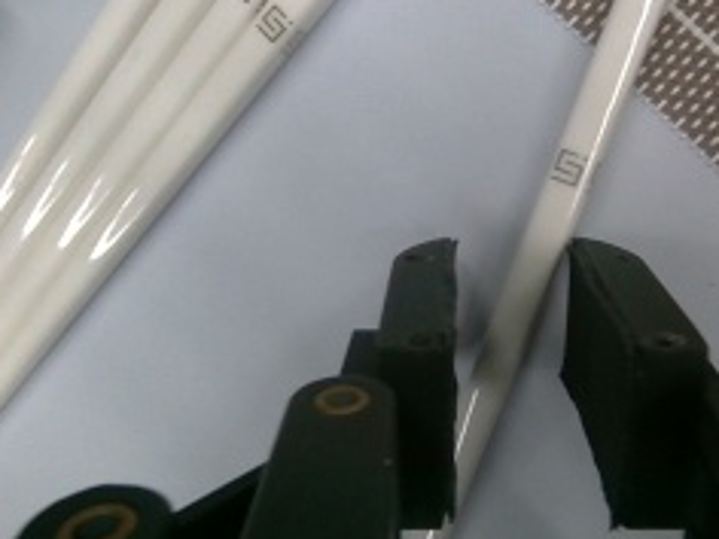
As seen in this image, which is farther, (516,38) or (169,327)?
(169,327)

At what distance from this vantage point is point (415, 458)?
75mm

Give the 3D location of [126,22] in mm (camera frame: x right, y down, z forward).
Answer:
(-39, -42, 119)

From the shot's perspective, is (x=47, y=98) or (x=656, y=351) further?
(x=47, y=98)

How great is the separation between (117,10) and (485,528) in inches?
4.31

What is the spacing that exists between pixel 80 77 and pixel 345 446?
91 mm

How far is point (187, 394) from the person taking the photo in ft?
0.426

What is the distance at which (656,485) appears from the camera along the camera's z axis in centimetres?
6.9

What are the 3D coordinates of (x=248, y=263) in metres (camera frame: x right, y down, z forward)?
(-0.019, -0.001, 0.123)

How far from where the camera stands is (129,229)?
124 mm

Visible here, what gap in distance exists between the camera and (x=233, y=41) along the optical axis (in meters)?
0.113

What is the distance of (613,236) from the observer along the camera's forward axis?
103mm

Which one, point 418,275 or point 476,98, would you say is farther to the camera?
point 476,98

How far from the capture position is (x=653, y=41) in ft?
0.320

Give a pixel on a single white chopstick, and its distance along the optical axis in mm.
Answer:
(531, 287), 101 mm

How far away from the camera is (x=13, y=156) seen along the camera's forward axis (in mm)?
129

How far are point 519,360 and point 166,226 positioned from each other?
0.068 m

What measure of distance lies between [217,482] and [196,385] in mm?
19
